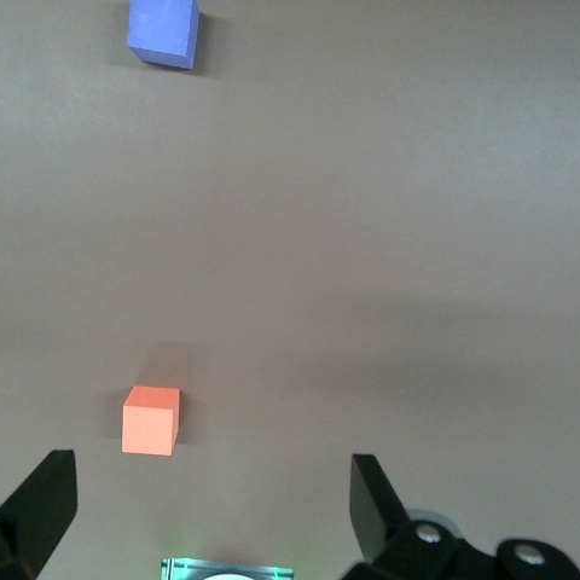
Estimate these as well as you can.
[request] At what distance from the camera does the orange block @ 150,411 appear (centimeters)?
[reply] 56 cm
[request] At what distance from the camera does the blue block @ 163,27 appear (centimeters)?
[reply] 45 cm
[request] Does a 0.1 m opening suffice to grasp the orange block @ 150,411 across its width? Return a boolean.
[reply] true
